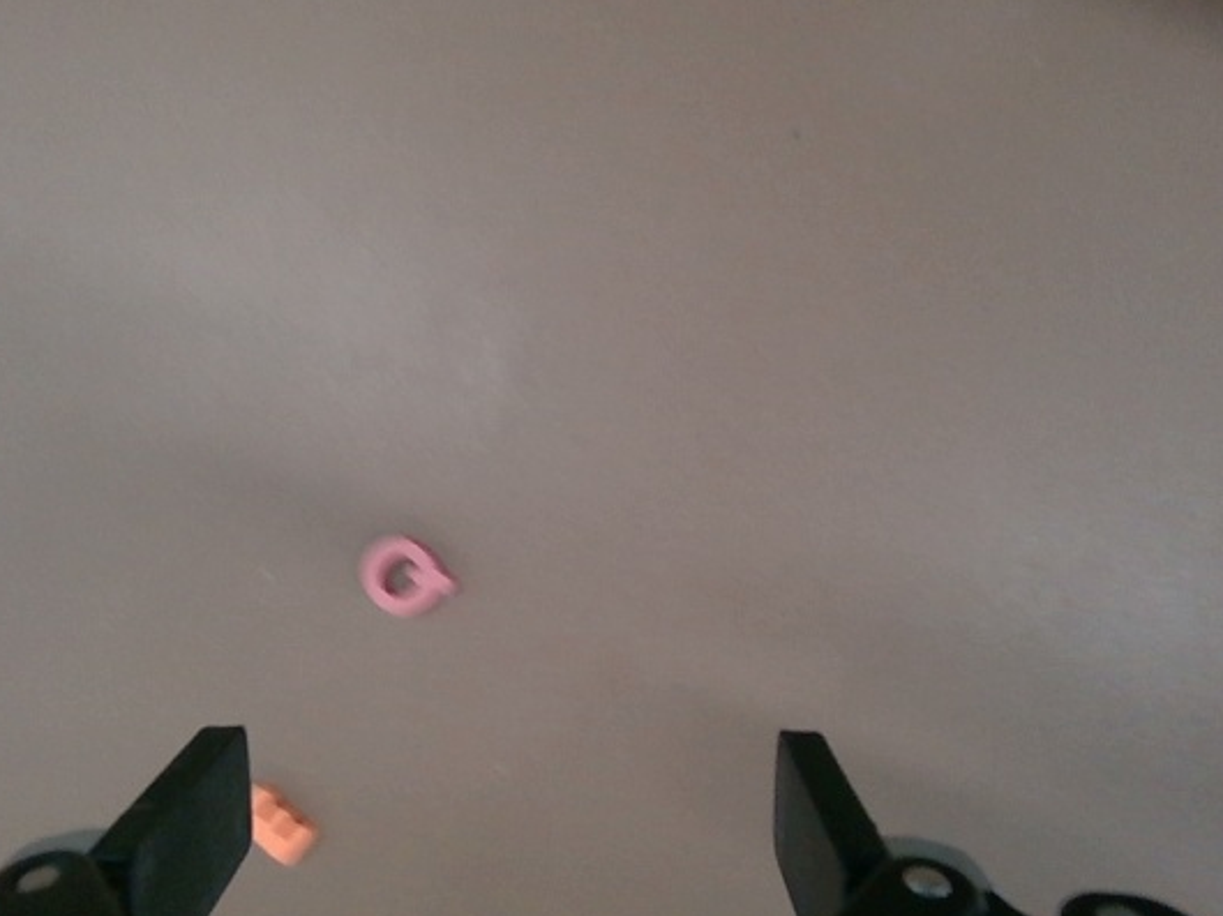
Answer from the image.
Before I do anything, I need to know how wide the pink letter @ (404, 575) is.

~0.039m

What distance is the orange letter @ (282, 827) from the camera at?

~0.396m

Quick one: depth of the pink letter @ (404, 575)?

~0.399m

